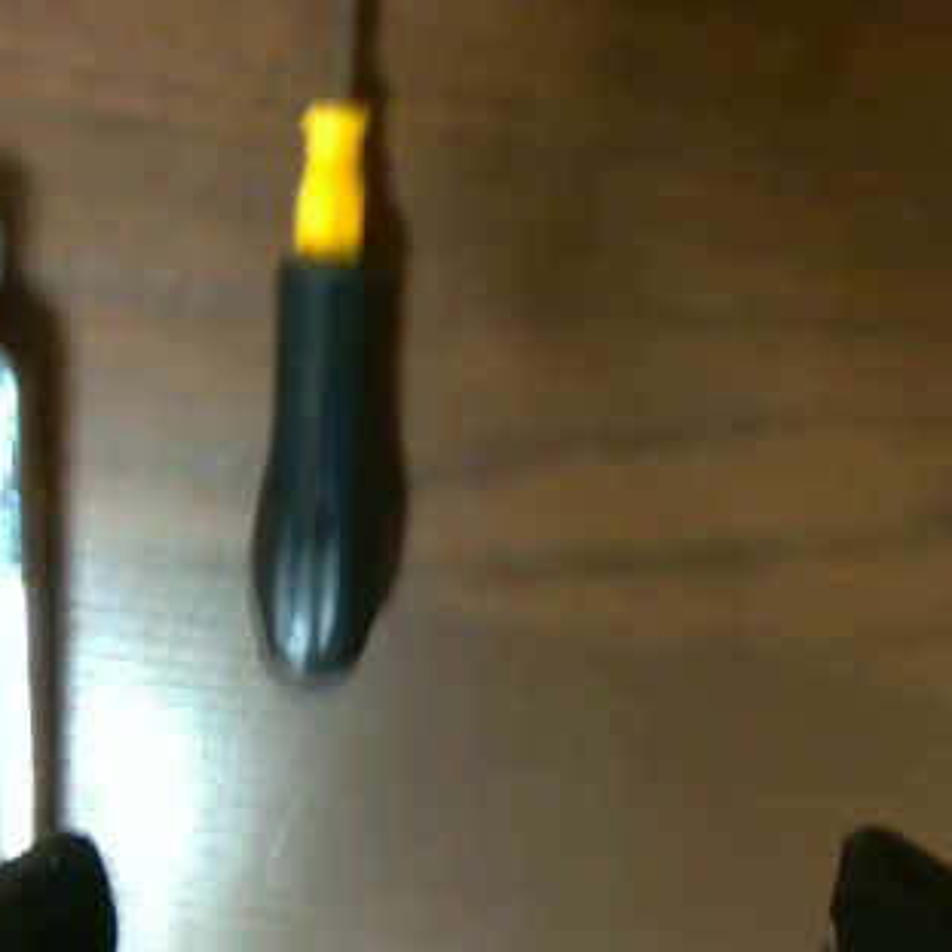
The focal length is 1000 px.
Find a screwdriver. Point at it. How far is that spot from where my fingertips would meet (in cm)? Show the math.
Where the fingertips would meet: at (451, 911), depth: about 9.5 cm
Screwdriver: at (316, 540), depth: about 17.3 cm
Ahead = object depth - fingertip depth = 17.3 - 9.5 = 7.8 cm
Right of the fingertips: about -2.3 cm
Down from the fingertips: about -3.6 cm
Total distance = sqrt(ahead^2 + right^2 + down^2) = sqrt(7.8^2 + (-2.3)^2 + (-3.6)^2) = 8.9 cm
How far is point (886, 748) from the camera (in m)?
0.21
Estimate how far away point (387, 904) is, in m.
0.22
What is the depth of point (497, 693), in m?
0.20
